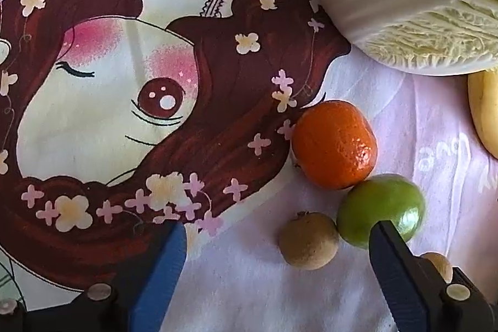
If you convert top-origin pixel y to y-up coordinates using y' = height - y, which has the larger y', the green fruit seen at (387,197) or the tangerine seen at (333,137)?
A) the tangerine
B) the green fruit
A)

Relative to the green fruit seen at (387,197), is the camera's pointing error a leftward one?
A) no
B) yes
B)

